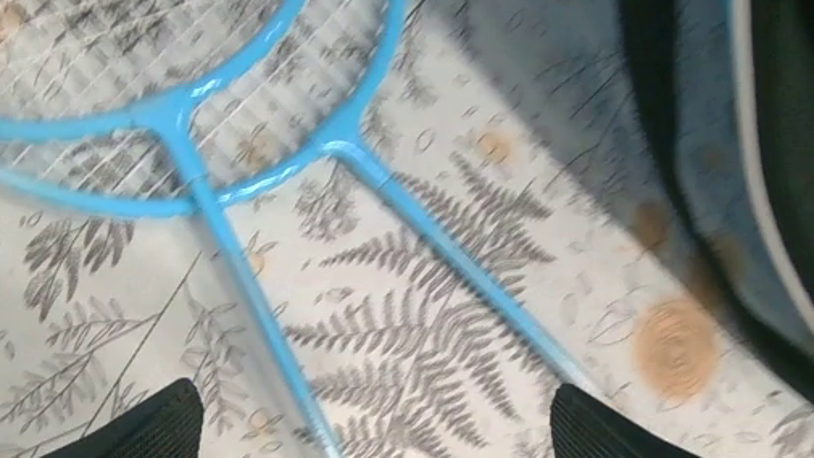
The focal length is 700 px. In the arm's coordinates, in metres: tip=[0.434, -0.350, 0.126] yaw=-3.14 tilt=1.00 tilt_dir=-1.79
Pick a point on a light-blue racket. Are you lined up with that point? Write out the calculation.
Light-blue racket: pixel (60, 37)
Where the gripper would land if it went straight down: (286, 383)
Gap right in the image ≈ -0.079 m
Gap up in the image ≈ 0.116 m
Image right, in the arm's axes = (cos(yaw), sin(yaw)) = (cos(-3.14), sin(-3.14)) = (-1.000, -0.002)
Image up, in the arm's axes = (-sin(yaw), cos(yaw)) = (0.002, -1.000)
Move = gap right × image right + gap up × image up = -0.079 × (-1.000, -0.002) + 0.116 × (0.002, -1.000) = (0.079, -0.116) m
Target = tip + move = (0.434, -0.350) + (0.079, -0.116) = (0.513, -0.466) m
Distance to move = √(0.079² + (-0.116)²) = 0.140 m
Lined up (within 0.02 m)? 0.140 ≥ 0.02, so no
